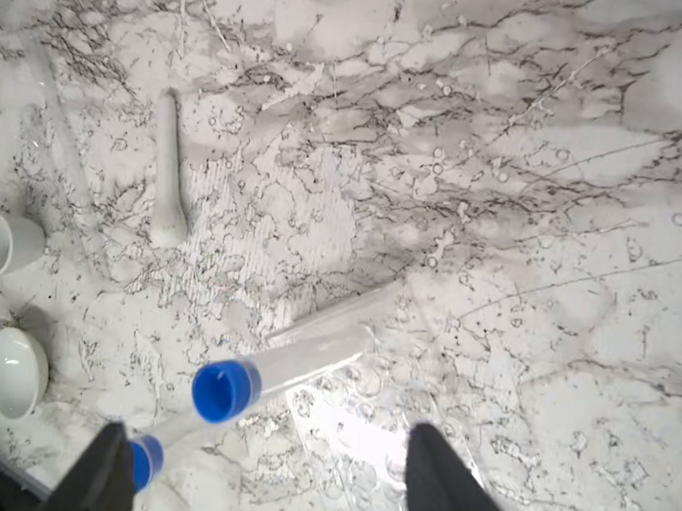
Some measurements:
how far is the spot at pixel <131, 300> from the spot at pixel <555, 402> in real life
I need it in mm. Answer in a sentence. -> It's about 271 mm.
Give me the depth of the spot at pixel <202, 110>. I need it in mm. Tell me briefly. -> Somewhere near 348 mm.
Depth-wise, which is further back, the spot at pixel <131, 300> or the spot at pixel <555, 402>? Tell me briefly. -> Looks like the spot at pixel <131, 300>.
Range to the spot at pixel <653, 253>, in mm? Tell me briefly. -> Estimated at 270 mm.
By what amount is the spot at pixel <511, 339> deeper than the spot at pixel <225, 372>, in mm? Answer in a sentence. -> It's 128 mm farther away.
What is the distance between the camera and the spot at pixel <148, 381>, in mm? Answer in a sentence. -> Its depth is about 381 mm.
